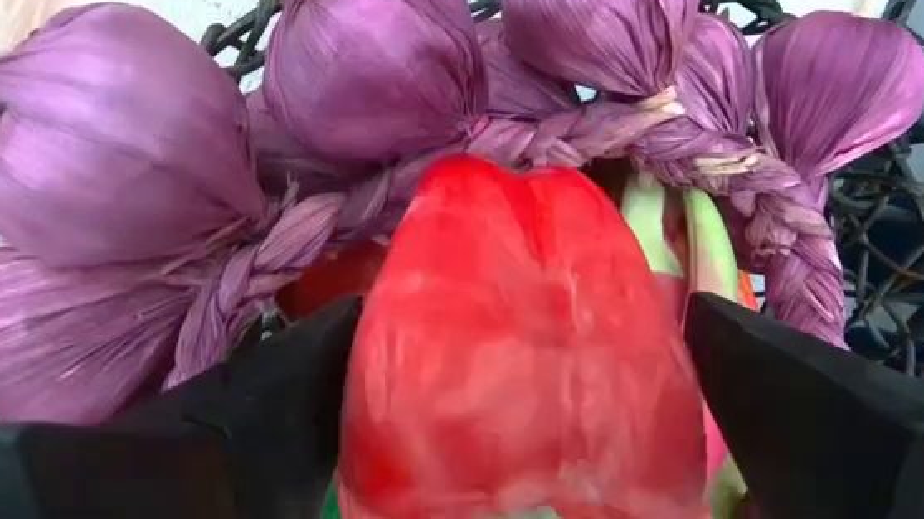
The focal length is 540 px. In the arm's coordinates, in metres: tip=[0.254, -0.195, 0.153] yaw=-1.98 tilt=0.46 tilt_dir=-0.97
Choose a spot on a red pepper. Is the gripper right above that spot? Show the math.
Red pepper: pixel (520, 335)
Going straight down, the gripper lands at: (525, 319)
Gap right in the image ≈ -0.008 m
Gap up in the image ≈ 0.000 m
Image right, in the arm's axes = (cos(yaw), sin(yaw)) = (cos(-1.98), sin(-1.98)) = (-0.398, -0.917)
Image up, in the arm's axes = (-sin(yaw), cos(yaw)) = (0.917, -0.398)
Move = gap right × image right + gap up × image up = -0.008 × (-0.398, -0.917) + 0.000 × (0.917, -0.398) = (0.003, 0.007) m
Target = tip + move = (0.254, -0.195) + (0.003, 0.007) = (0.257, -0.188) m
Distance to move = √(0.003² + 0.007²) = 0.008 m
Lined up (within 0.02 m)? 0.008 < 0.02, so yes
